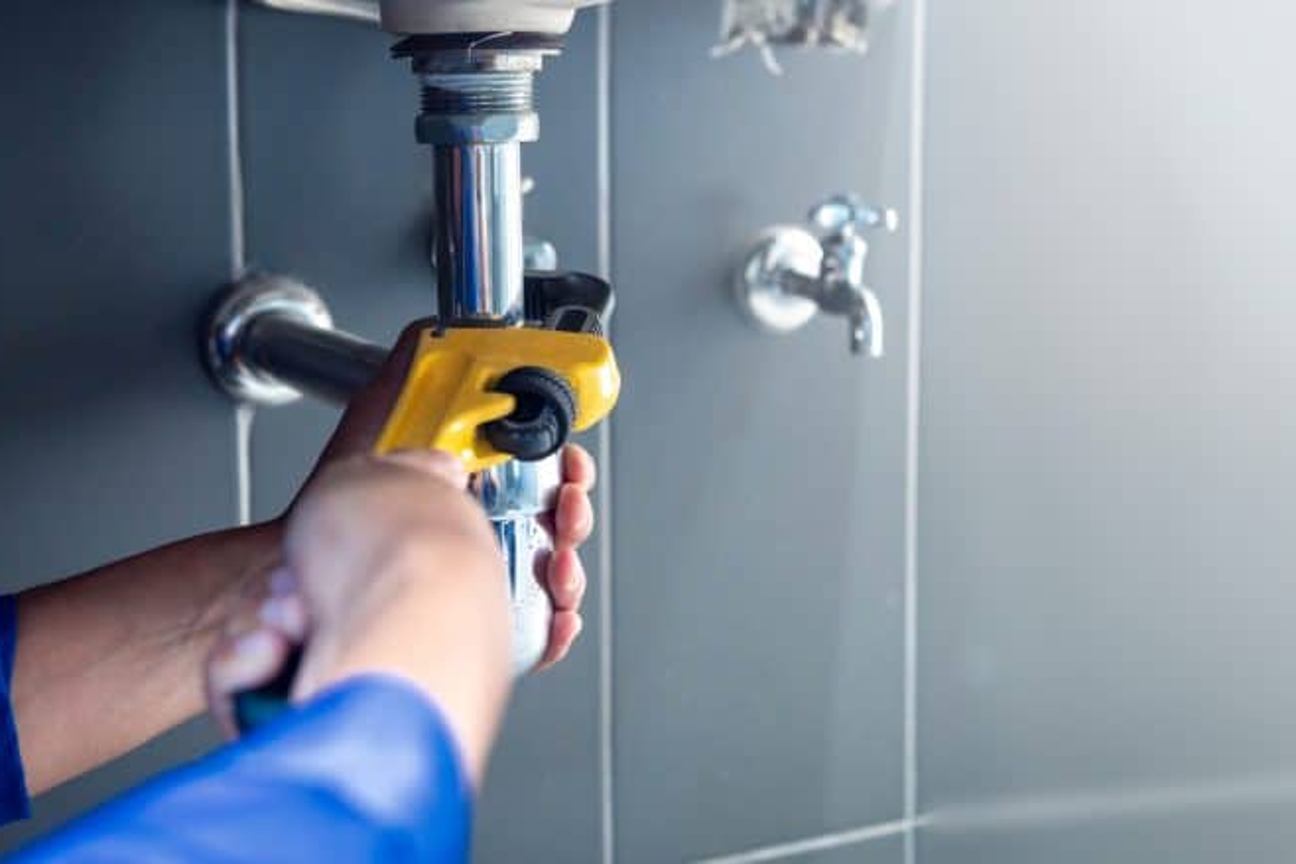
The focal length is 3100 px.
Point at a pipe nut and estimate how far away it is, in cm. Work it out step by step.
Position in the image: (479, 130)
Endpoints: (416, 132), (540, 124)
Span in pixels = √((540 − 416)² + (132 − 124)²) = 124 px
Physical span ≈ 4.6 cm
Distance = focal length × physical span ÷ span in pixels = 3100 × 4.6 ÷ 124 = 115.0 cm
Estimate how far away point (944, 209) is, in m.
1.506
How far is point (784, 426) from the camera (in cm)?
148.7
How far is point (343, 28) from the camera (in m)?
1.322
